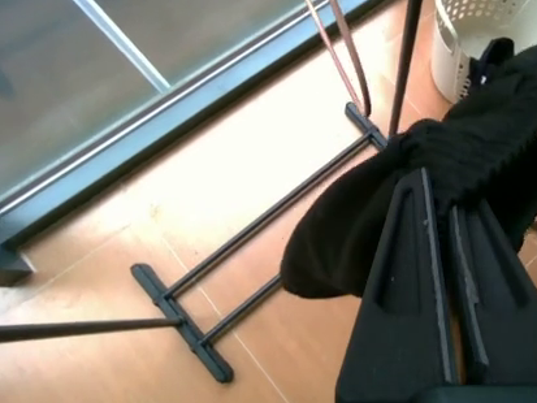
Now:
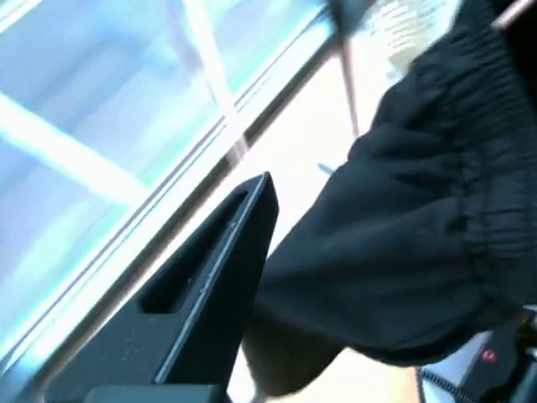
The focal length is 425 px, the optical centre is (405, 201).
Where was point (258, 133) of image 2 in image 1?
[300, 60]
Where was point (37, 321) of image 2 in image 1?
[34, 184]
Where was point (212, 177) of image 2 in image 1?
[242, 92]
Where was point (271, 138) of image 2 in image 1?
[312, 70]
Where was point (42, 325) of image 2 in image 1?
[38, 189]
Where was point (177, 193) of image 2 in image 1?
[203, 97]
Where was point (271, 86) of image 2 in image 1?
[327, 16]
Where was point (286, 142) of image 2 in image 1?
[327, 78]
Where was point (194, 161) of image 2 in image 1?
[228, 71]
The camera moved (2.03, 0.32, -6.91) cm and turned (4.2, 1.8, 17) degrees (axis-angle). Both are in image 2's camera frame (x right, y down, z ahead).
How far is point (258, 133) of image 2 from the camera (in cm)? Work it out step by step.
Match in image 1: (300, 60)
Lens distortion: small
Corrected for the turn = (300, 60) rotated by (-4.2, -1.8, -17) degrees = (256, 130)
Disparity in y = 130 - 133 = -3 px, too small to triangulate
Depth ≈ 151.5 cm
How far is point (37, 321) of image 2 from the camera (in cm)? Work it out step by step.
Match in image 1: (34, 184)
Lens distortion: too large to triangulate
Depth ≈ 128.3 cm
